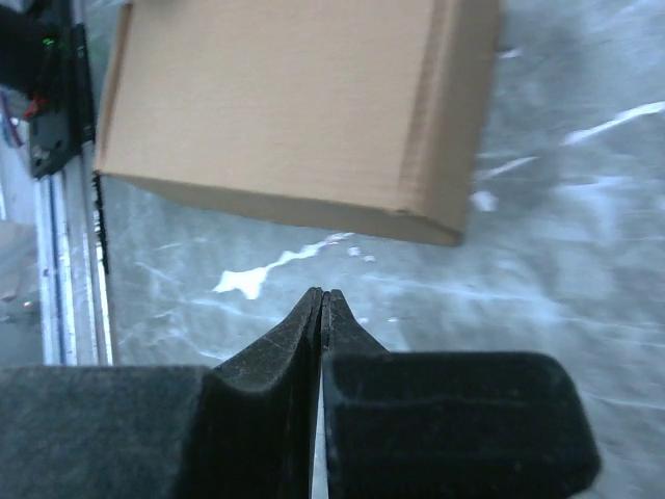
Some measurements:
- Which sits in front relative to the camera, the point at (358, 253) or the point at (645, 464)?
(A) the point at (358, 253)
(B) the point at (645, 464)
- B
- Which sits in front relative to the camera, the point at (551, 38) or the point at (103, 184)?
(A) the point at (103, 184)
(B) the point at (551, 38)
- B
- From the camera's point of view, is the box @ (291, 113) more than 7 cm away?
(A) No
(B) Yes
- B
- Judging from the image, how far is the point at (519, 280) from the point at (517, 286) in cm?
- 0.2 cm
- How far do you reckon the box @ (291, 113) is from the point at (103, 184)?
(A) 22.7 cm
(B) 10.4 cm
- A
- Could you tell me how far apart the point at (645, 464) and the point at (551, 38) really are?
(A) 71.1 cm
(B) 42.0 cm
(C) 14.6 cm
(D) 24.8 cm
- C
- Where along the depth axis is the point at (517, 286), counting from the camera?
(A) 14.8 cm
(B) 8.0 cm
(C) 4.3 cm
- A
- Depth to the point at (278, 164), please.
(A) 24.5 cm
(B) 14.7 cm
- B
